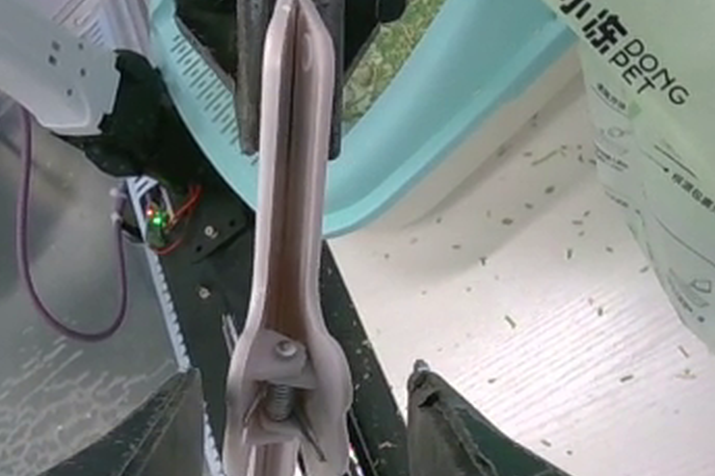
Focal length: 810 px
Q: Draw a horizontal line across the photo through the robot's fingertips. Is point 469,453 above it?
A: nope
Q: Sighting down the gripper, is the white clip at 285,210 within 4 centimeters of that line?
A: yep
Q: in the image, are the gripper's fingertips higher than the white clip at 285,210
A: nope
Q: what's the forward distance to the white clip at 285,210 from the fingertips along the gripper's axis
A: roughly 22 millimeters
